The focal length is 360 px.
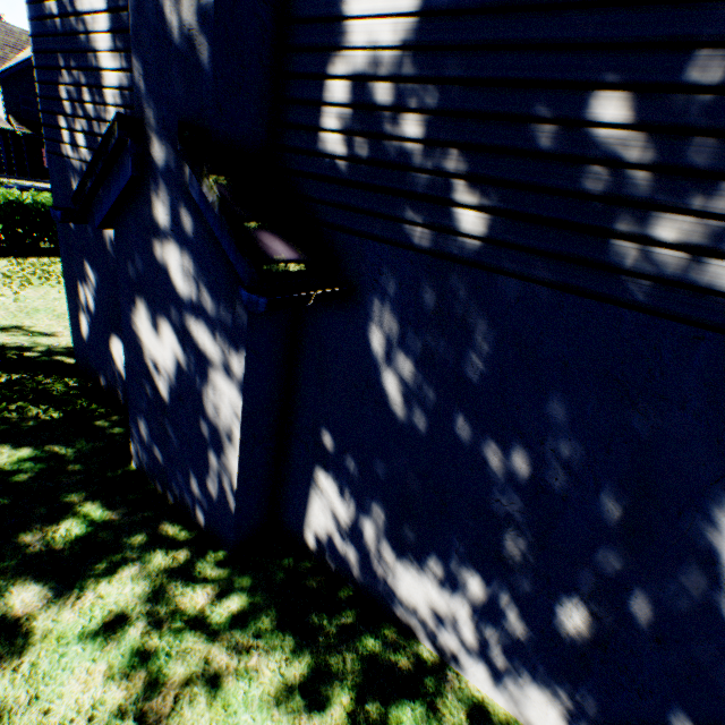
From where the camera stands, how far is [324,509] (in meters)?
3.85

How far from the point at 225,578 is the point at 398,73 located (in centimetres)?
465

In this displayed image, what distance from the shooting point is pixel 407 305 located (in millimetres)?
2746

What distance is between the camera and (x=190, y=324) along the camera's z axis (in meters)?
3.31

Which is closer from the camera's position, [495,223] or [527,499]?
[495,223]

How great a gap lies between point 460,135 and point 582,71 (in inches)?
26.0

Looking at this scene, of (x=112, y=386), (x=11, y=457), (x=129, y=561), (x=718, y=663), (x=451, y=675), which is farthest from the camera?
(x=112, y=386)

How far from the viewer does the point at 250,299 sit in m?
2.27

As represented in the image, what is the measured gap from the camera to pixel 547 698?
2.92 meters

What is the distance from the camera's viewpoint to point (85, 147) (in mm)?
4676

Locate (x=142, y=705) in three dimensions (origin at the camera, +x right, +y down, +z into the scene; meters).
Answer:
(-1.68, 2.61, 2.76)

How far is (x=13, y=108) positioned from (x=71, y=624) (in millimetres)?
42656

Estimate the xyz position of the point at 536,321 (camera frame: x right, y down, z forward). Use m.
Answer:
(1.10, -0.26, 2.29)

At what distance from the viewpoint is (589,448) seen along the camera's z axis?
2.30m

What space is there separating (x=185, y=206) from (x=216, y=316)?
911mm

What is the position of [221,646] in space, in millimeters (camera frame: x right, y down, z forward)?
(-1246, 2507, 3203)

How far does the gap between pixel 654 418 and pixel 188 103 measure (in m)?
3.72

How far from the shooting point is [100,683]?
2828mm

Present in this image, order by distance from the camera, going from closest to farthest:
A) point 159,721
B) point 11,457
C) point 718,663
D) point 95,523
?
1. point 718,663
2. point 159,721
3. point 95,523
4. point 11,457

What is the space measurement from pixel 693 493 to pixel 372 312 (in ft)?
7.58

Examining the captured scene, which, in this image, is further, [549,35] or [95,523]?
[95,523]

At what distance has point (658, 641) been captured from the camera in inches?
92.8

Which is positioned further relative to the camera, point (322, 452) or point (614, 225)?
point (322, 452)
